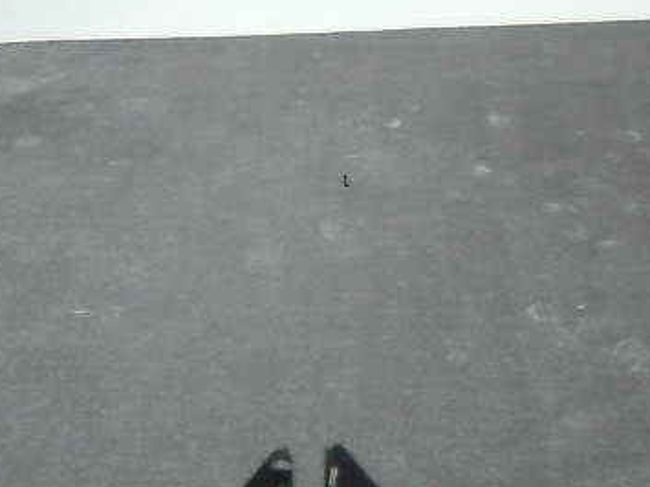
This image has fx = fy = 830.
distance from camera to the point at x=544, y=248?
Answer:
39.9 cm
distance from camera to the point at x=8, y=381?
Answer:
33.0 cm
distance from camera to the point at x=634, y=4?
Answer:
69.1 cm
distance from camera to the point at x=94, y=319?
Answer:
36.5 cm
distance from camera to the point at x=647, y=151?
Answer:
48.3 cm
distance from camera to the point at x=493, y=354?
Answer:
33.3 cm
